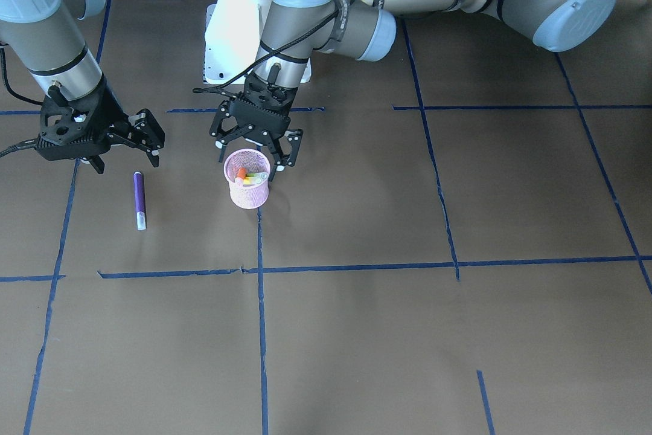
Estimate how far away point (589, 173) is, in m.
0.964
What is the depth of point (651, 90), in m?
1.076
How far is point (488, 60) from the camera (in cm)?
109.7
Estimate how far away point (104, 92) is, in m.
0.540
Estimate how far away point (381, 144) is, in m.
0.971
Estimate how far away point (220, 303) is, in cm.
80.6
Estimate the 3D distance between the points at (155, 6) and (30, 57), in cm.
76.9
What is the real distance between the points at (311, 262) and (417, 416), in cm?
33.5
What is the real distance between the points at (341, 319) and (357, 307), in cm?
3.8
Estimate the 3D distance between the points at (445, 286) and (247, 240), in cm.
41.3
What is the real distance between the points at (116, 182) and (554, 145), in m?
1.015
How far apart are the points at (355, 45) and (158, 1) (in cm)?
76.5
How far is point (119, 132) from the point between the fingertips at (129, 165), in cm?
9.0
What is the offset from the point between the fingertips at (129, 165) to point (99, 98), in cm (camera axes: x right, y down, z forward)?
1.8, -6.6, -14.9
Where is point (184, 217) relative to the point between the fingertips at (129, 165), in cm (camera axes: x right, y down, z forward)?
4.1, 8.2, 19.5
